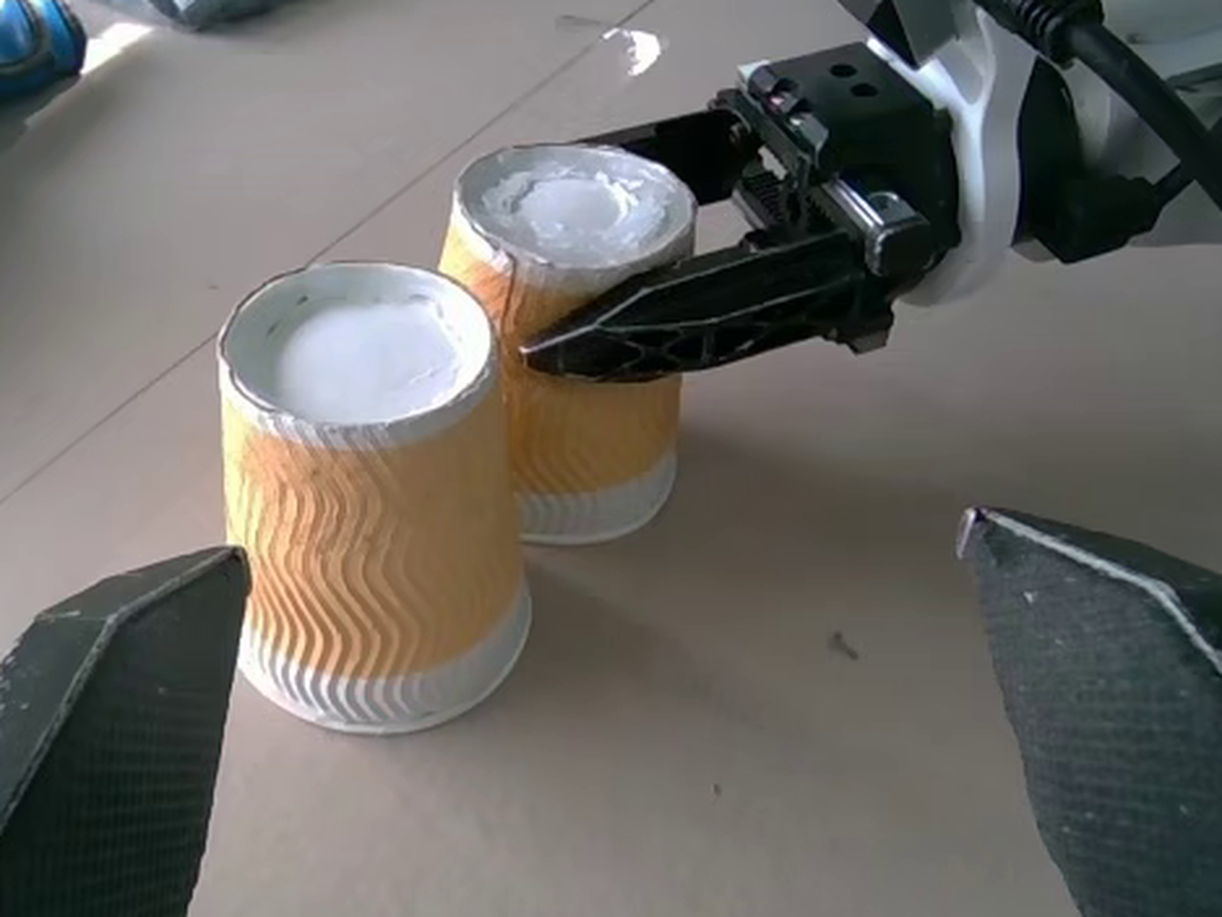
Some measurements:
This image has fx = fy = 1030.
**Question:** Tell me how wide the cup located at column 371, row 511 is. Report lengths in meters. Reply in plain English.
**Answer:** For the cup located at column 371, row 511, the width is 0.058 meters.

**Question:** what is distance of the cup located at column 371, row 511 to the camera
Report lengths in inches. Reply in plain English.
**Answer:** The distance from the camera to the cup located at column 371, row 511 is 7.6 inches.

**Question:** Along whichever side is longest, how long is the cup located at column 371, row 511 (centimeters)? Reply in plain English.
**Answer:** Physically, the cup located at column 371, row 511 is about 10.3 centimeters in length.

